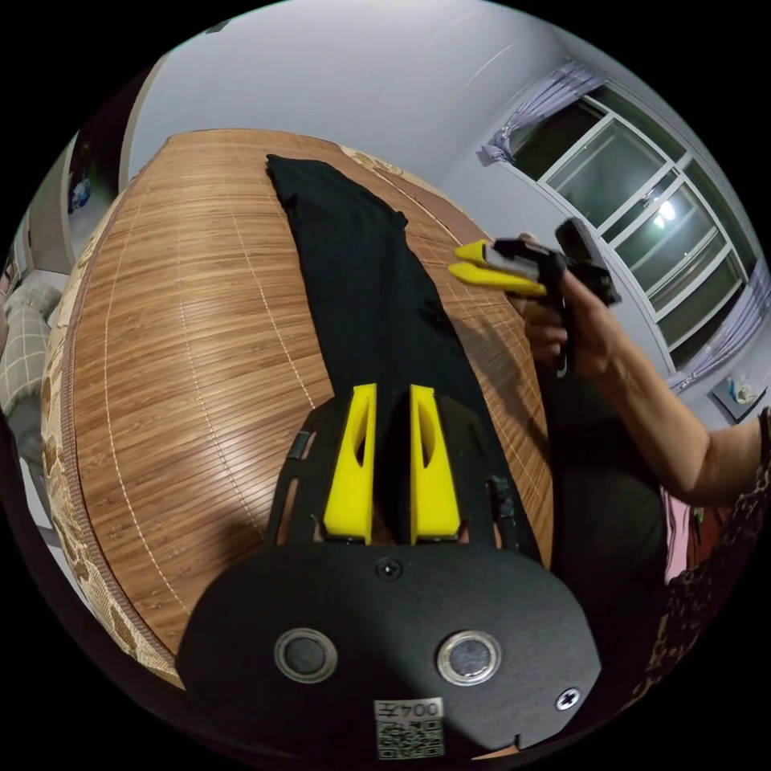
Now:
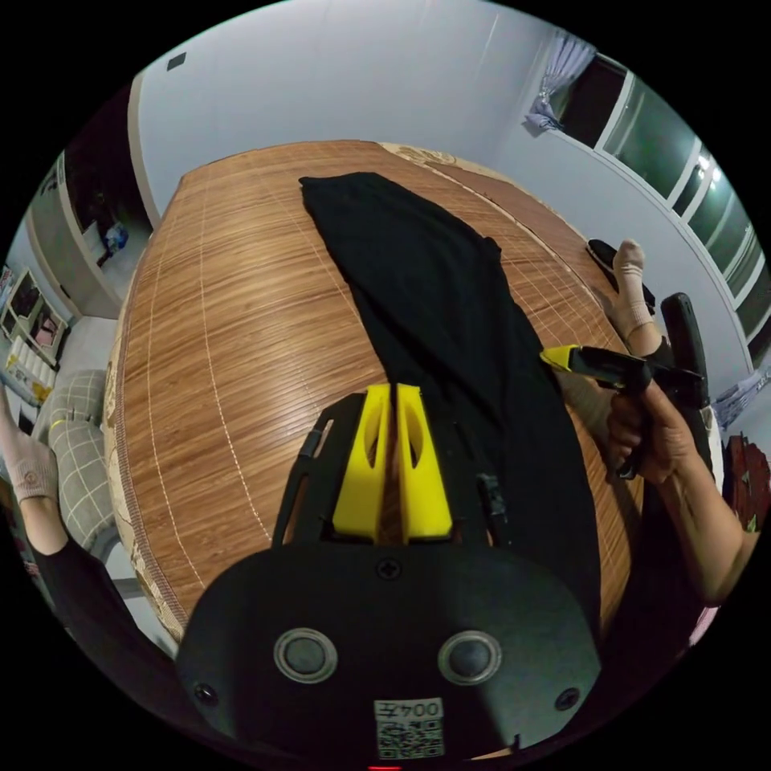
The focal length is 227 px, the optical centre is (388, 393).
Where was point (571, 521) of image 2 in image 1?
[456, 388]
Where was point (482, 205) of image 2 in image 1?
[408, 202]
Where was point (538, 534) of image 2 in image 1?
[420, 380]
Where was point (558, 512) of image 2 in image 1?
[440, 374]
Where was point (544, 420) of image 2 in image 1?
[422, 311]
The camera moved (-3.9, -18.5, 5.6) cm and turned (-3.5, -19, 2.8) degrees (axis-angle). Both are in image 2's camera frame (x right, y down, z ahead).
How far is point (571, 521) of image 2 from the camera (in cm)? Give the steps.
Same point in image 1: (456, 388)
Lens distortion: too large to triangulate
Depth: about 19.4 cm
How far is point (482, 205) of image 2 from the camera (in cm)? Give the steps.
Same point in image 1: (408, 202)
Lens distortion: too large to triangulate
Depth: about 51.8 cm
